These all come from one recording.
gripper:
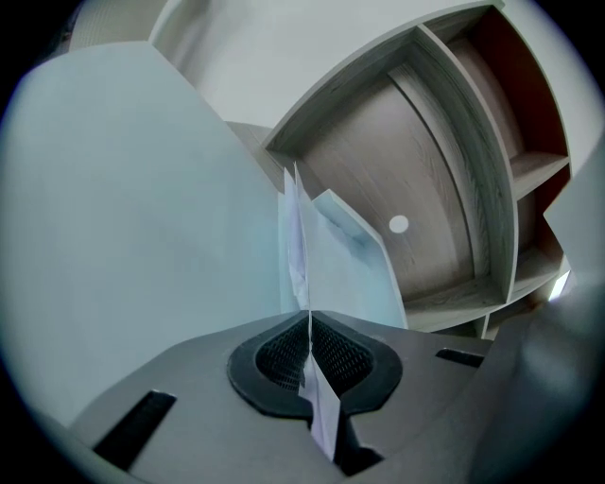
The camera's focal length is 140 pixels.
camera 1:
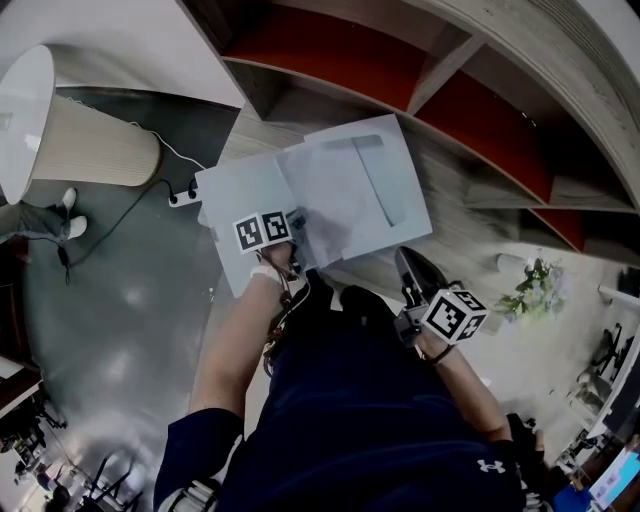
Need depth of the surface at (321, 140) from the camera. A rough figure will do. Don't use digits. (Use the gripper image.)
Eleven inches.
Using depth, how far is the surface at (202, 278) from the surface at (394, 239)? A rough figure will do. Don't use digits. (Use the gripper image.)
Sixteen inches.
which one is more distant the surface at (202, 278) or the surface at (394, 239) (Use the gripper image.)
The surface at (394, 239).
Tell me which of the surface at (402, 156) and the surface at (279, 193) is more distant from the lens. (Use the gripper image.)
The surface at (402, 156).
